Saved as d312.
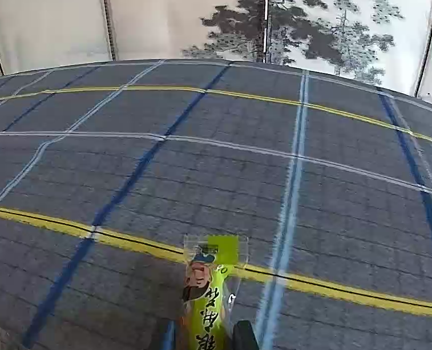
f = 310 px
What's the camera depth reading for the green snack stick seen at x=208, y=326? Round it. ~0.11 m
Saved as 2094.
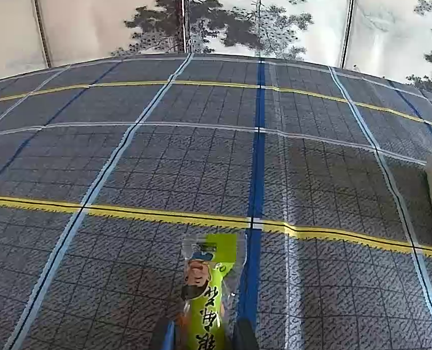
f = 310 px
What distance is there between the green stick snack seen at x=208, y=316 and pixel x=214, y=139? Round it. ~0.16 m
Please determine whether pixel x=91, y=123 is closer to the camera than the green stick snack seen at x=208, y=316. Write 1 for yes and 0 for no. 0
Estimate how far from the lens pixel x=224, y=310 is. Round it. ~0.11 m
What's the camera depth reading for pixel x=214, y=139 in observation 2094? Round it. ~0.24 m
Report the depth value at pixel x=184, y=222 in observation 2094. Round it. ~0.17 m
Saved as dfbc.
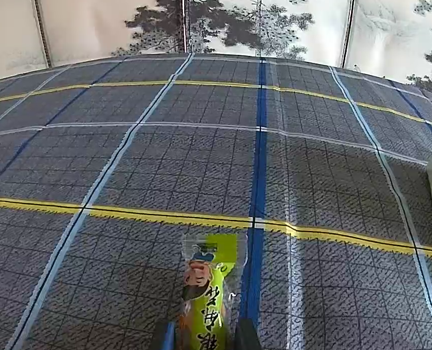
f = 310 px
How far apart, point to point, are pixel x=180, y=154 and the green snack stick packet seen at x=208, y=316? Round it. ~0.14 m
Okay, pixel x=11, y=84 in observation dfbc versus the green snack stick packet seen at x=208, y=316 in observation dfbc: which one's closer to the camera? the green snack stick packet seen at x=208, y=316 in observation dfbc
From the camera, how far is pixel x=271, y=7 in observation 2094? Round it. ~0.80 m
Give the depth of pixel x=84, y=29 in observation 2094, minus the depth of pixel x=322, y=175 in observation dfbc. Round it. 0.65 m
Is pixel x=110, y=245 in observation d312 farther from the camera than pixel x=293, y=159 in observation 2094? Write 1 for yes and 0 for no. 0
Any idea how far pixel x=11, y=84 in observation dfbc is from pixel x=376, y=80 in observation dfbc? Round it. ~0.58 m
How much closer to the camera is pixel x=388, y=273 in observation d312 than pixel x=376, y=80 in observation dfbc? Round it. 0.28 m
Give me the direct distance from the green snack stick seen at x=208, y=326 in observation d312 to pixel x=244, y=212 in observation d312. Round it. ~0.08 m
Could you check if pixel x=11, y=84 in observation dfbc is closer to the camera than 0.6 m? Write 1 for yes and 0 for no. 1
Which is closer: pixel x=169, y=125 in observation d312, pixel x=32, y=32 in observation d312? pixel x=169, y=125 in observation d312
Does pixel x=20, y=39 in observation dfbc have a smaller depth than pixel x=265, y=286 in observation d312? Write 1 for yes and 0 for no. 0
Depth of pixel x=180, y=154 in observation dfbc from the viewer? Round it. ~0.22 m
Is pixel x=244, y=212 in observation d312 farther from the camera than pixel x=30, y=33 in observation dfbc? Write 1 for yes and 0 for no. 0
